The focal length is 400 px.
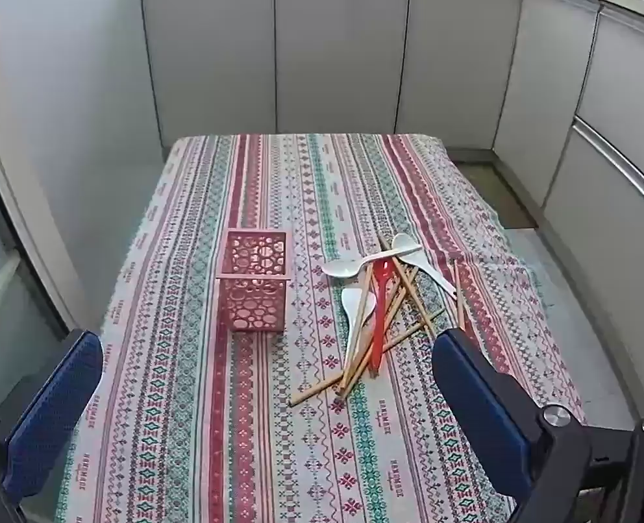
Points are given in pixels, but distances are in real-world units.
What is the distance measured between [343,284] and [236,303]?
164mm

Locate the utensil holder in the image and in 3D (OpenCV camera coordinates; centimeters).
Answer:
[253, 291], at (-7.2, 3.2, 42.1)

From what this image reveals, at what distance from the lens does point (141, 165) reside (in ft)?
3.57

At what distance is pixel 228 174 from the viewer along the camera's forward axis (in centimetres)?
72.7

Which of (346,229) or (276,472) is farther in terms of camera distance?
(346,229)

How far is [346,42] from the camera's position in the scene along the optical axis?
108.5 cm

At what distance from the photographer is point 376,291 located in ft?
1.76

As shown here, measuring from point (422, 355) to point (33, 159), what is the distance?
2.202 ft

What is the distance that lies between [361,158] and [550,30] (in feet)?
2.56

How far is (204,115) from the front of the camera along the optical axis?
1.21 m

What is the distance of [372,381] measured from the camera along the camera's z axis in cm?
44.3

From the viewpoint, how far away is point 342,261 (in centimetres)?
56.1

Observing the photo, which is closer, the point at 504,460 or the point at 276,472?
the point at 504,460

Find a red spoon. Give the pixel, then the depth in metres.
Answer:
(378, 313), 0.496 metres

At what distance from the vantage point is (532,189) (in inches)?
46.18

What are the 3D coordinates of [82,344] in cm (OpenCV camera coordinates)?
(-6.4, 2.5, 9.3)

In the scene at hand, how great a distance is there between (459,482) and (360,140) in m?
0.70

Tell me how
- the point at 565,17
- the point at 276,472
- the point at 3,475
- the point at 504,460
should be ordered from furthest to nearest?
the point at 565,17
the point at 276,472
the point at 504,460
the point at 3,475

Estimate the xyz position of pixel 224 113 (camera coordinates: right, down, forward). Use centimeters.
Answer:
(-31.2, -48.4, 121.3)

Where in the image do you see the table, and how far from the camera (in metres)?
(217, 495), 0.328 metres
